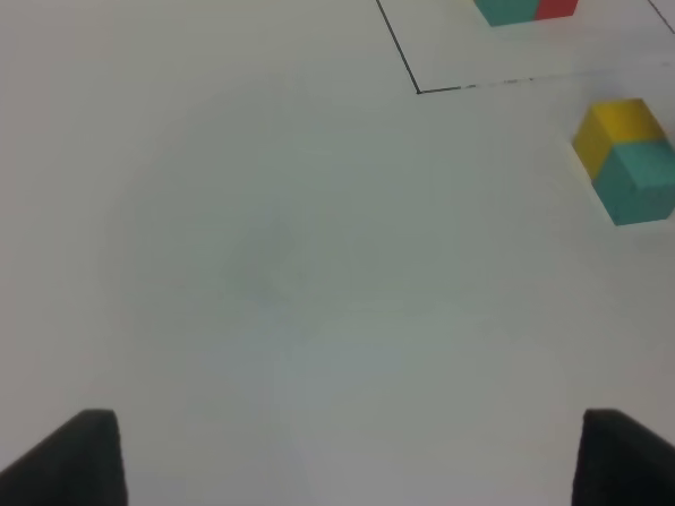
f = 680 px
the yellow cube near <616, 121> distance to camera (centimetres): 47.0
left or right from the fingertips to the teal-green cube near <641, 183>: right
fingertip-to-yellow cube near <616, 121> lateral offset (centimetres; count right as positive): +18.8
